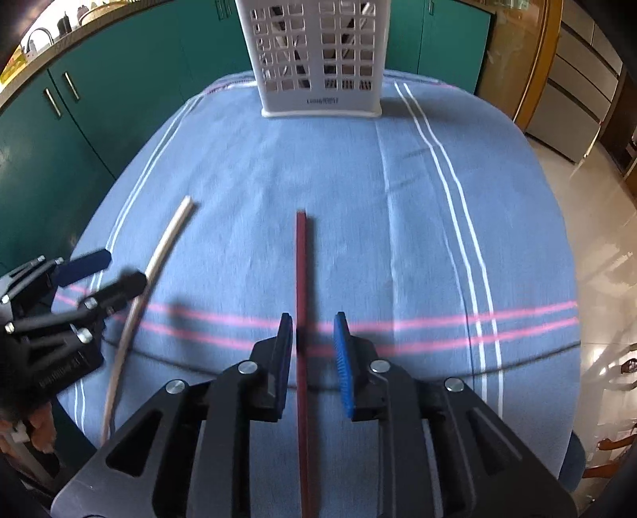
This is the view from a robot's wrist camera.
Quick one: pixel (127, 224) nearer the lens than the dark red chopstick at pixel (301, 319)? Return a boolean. False
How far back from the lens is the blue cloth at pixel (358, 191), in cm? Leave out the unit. 18.3
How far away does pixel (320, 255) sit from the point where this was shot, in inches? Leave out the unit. 6.3
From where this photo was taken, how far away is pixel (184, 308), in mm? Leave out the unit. 147
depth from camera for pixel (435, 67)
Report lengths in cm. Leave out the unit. 110.2
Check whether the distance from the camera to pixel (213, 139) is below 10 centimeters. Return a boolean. False
